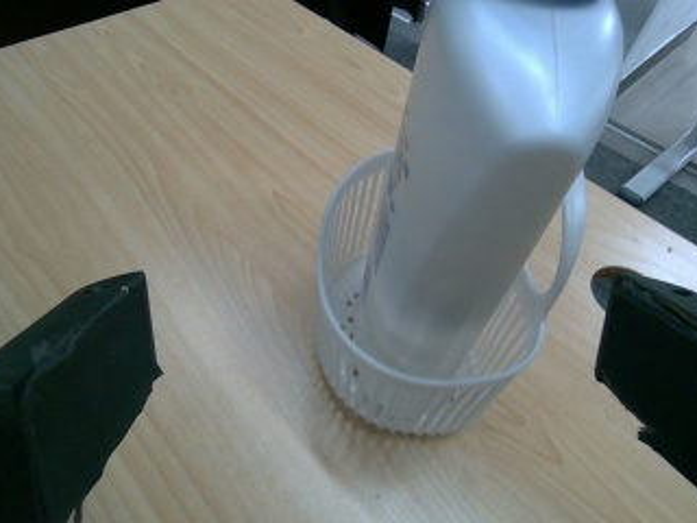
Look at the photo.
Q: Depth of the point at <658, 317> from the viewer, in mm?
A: about 77 mm
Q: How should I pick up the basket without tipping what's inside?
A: Lift it slowly by the handle, keeping it level.
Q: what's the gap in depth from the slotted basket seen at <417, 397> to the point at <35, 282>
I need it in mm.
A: about 96 mm
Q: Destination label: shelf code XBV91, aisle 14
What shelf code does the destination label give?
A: XBV91
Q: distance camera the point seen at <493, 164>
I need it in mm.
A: about 122 mm
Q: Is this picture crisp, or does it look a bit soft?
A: A bit soft and slightly grainy.
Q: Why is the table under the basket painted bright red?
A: It isn't red; it's light wood-toned.
